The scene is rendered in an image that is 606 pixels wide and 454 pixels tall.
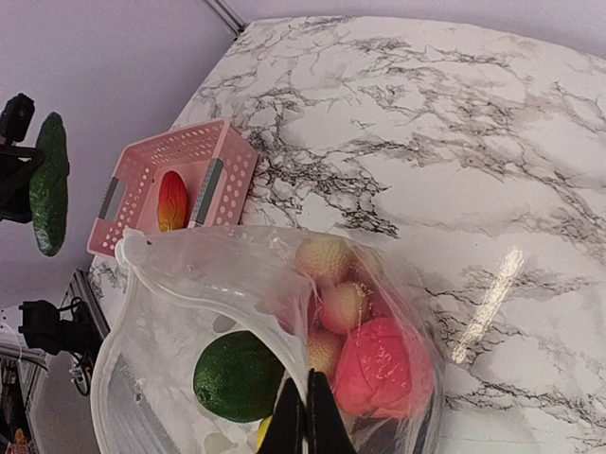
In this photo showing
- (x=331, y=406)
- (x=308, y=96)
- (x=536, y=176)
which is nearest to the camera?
(x=331, y=406)

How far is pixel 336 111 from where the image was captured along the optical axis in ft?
1.357

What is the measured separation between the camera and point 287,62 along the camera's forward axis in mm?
516

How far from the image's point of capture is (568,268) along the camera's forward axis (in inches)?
8.35

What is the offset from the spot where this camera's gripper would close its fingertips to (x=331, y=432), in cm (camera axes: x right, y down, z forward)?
(0.7, -0.5, -3.1)

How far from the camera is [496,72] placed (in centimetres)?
30.9

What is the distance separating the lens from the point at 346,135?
0.391 m

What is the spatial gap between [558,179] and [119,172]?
25.61 inches

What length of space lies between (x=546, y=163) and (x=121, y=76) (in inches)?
29.93

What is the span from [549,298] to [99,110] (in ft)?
2.634

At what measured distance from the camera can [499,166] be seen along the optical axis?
0.277 m

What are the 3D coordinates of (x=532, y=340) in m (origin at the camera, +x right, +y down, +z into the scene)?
(0.198, 0.096, 0.211)

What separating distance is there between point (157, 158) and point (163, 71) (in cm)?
25.9

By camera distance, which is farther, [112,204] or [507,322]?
[112,204]

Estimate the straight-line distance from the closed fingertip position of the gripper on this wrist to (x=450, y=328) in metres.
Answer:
0.212

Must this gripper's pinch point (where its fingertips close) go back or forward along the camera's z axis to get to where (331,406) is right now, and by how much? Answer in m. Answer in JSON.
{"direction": "back", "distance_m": 0.020}

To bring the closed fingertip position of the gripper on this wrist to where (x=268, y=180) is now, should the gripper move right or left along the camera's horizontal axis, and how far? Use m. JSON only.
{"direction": "left", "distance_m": 0.037}

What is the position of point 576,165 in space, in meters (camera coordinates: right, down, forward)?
(0.273, -0.058, 0.232)

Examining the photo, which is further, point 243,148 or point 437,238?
point 243,148

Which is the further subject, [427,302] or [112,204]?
[112,204]

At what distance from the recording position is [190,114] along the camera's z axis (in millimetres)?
624

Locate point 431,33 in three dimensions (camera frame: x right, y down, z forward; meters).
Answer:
(0.192, -0.270, 0.380)

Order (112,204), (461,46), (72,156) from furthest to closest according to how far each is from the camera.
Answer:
(72,156)
(112,204)
(461,46)

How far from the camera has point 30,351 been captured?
2.053 feet

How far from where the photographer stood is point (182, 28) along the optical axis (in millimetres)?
643

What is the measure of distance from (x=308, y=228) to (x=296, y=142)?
0.427 feet

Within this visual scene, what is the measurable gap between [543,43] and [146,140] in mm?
612
